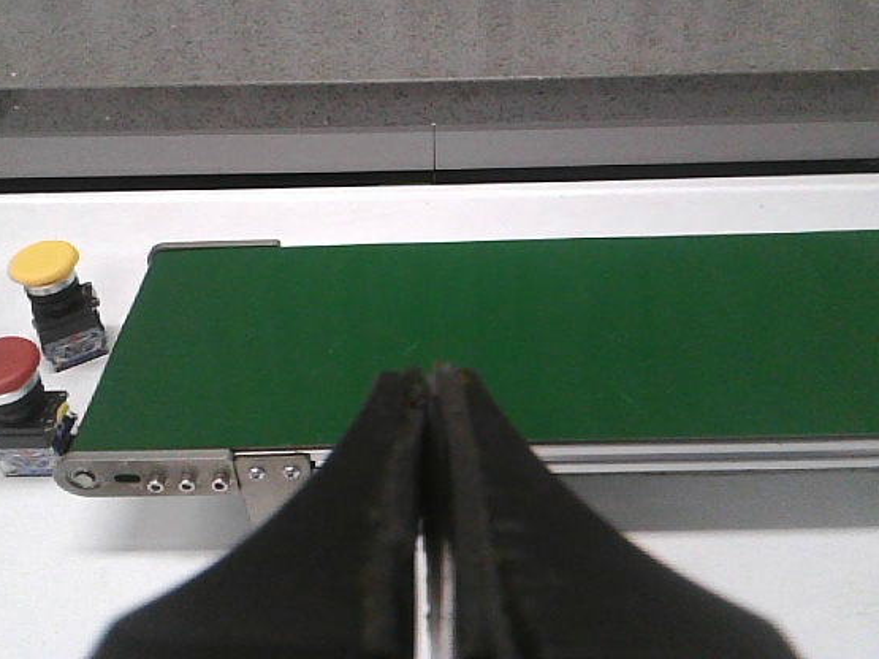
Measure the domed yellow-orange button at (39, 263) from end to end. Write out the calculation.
Physical span ≈ 3.7 cm
Endpoints: (10, 263), (76, 263)
Apparent span = 76 - 10 = 66 px
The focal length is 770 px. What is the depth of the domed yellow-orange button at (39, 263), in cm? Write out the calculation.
Distance = focal length · physical span / apparent span = 770 · 3.7 / 66 = 43.2 cm
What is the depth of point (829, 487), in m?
0.41
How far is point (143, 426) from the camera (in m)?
0.36
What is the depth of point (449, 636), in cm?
8.4
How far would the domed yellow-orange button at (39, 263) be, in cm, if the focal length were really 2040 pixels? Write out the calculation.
Distance = focal length · physical span / apparent span = 2040 · 3.7 / 66 = 114.4 cm
